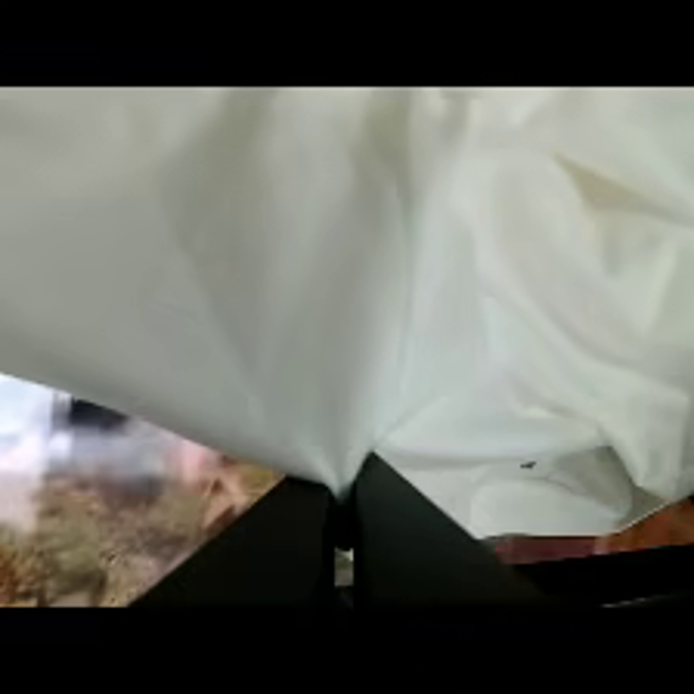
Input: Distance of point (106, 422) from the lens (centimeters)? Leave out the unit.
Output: 29.6
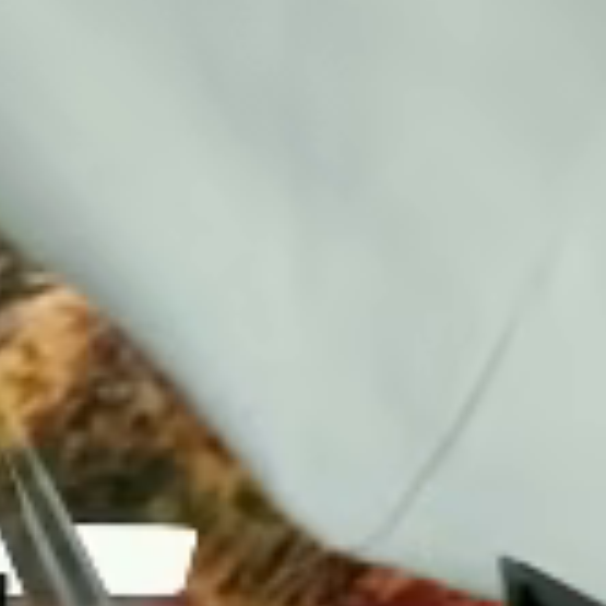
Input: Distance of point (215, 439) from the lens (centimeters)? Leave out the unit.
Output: 21.0
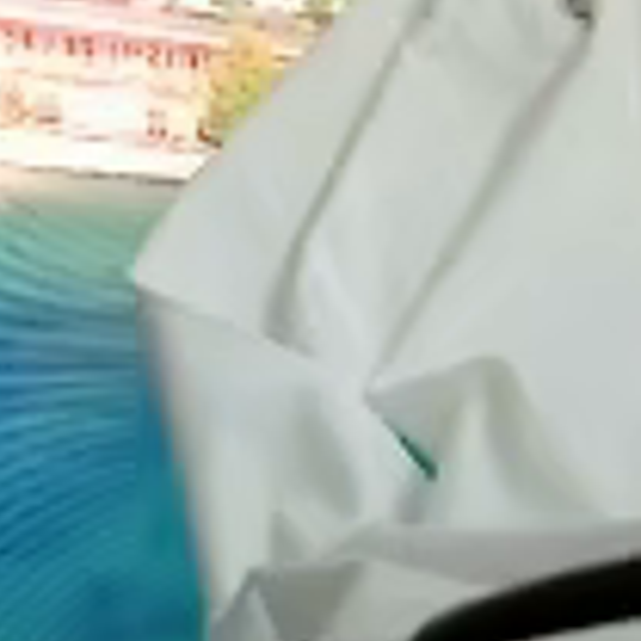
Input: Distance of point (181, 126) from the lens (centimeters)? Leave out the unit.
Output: 35.4
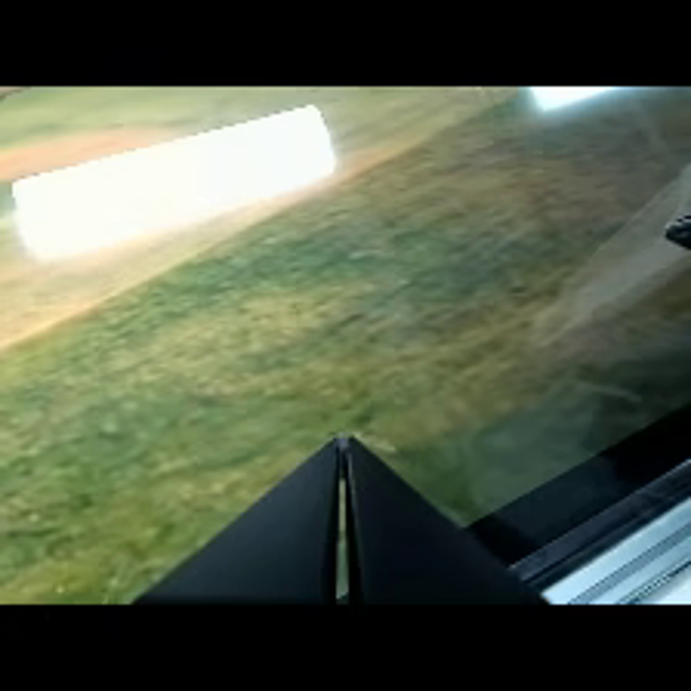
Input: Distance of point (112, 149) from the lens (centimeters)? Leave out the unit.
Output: 43.4
